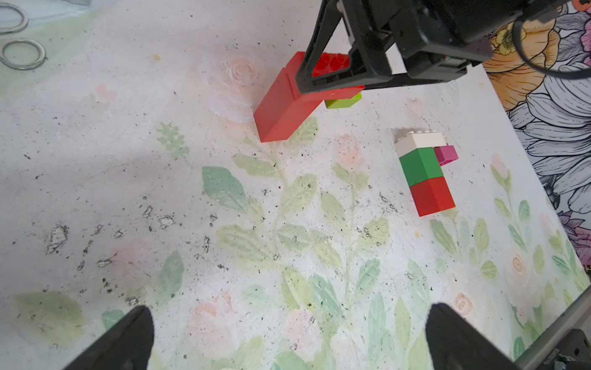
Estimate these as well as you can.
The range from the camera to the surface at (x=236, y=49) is 12.4 inches.
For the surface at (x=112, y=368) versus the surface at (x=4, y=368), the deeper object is the surface at (x=4, y=368).
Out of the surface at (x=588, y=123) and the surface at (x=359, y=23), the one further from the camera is the surface at (x=588, y=123).
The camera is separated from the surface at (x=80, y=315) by 7.6 inches.
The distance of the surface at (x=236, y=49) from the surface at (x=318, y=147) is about 5.6 inches.
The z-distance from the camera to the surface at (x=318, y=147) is 12.9 inches.
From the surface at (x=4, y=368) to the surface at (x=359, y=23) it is 10.8 inches.
